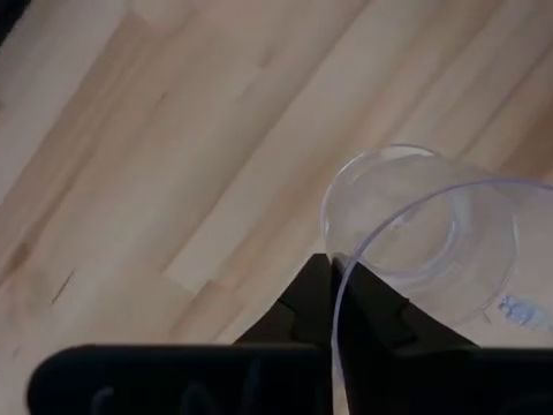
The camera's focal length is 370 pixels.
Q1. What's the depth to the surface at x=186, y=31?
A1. 197 mm.

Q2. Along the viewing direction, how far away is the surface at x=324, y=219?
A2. 213 mm.

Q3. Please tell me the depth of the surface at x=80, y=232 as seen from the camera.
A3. 212 mm.

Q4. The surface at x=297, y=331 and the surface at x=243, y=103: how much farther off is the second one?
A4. 140 mm.

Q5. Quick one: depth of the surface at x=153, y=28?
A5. 196 mm.

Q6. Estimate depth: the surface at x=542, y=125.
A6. 207 mm.

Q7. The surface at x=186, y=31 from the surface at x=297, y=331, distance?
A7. 182 mm.

